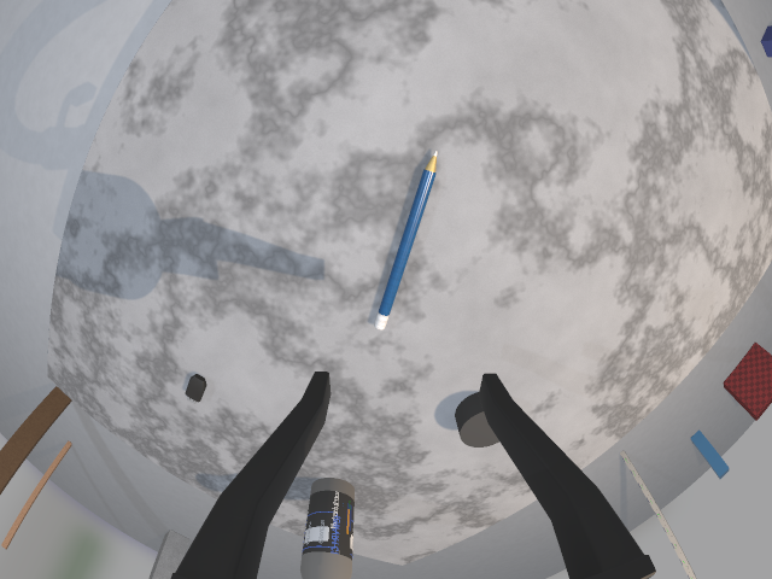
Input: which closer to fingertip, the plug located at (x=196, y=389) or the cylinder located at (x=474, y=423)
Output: the cylinder
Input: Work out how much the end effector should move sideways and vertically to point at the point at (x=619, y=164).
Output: right: 6 in, up: 4 in
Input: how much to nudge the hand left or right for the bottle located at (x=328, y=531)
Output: left: 2 in
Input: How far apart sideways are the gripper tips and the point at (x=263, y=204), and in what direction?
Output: left: 3 in
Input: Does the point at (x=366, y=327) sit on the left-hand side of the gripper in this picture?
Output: yes
